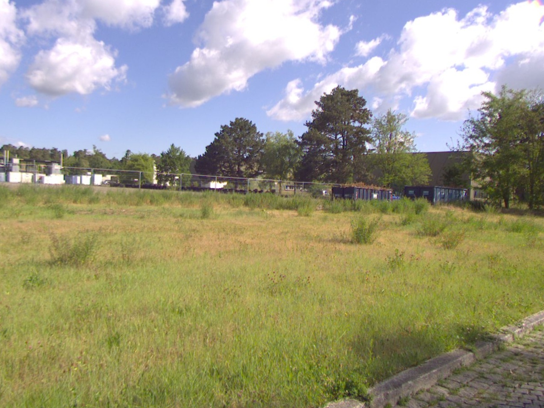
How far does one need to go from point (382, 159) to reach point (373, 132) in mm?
4576

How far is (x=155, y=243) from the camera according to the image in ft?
32.5

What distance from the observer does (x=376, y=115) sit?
2938 inches

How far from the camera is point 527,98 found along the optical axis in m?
36.3

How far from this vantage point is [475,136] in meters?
39.2

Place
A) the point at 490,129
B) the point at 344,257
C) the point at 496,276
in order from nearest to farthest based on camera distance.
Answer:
the point at 496,276 → the point at 344,257 → the point at 490,129

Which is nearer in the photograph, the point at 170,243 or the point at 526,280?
the point at 526,280

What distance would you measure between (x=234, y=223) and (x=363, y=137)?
205ft

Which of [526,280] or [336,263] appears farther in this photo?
[336,263]

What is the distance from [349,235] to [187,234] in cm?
510

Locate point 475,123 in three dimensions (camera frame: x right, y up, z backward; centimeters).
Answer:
(1757, 674, -4079)

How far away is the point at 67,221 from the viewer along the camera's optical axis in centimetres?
1346

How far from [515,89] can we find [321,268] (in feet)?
117

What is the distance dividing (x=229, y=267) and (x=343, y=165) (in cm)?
6504

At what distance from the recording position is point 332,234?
1454 cm

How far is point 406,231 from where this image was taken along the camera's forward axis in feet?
55.9

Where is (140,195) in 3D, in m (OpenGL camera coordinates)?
(-8.07, 0.52, -26.90)

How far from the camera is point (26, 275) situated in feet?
19.9

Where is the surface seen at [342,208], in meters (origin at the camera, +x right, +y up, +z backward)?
(3.76, -0.25, -24.77)

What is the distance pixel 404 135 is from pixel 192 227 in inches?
2491

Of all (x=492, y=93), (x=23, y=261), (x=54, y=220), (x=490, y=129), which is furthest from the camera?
(x=492, y=93)

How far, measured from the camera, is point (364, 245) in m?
11.9

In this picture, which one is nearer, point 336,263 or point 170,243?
point 336,263
